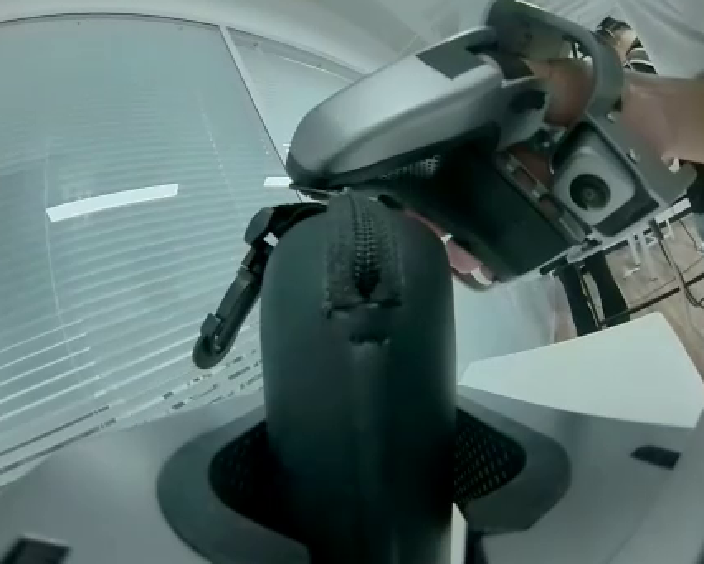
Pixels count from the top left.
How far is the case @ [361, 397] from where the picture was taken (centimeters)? Approximately 6.6 cm.
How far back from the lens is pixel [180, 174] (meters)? Estimated at 0.433 m.
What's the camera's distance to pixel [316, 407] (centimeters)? 6.9 cm from the camera.
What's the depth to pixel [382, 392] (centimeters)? 6.6 cm from the camera.
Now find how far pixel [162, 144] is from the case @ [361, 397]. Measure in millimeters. Best guess: 626 mm.
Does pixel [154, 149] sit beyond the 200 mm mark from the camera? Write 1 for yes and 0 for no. 1
